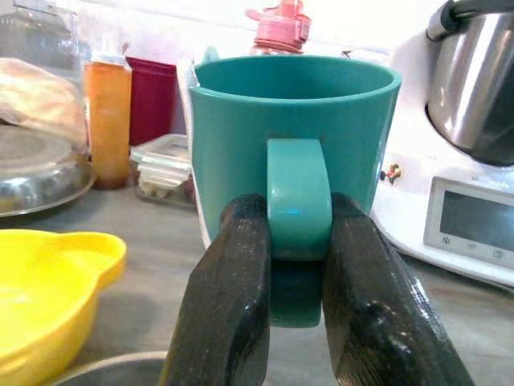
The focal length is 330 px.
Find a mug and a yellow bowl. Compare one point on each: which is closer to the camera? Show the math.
Mug: pixel (290, 129), depth ≈ 9.2 cm
Yellow bowl: pixel (54, 273), depth ≈ 21.3 cm
Depths: 9.2 < 21.3
Closer: mug
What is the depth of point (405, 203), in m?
0.38
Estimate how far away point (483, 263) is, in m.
0.34
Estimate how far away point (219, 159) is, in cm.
10.9
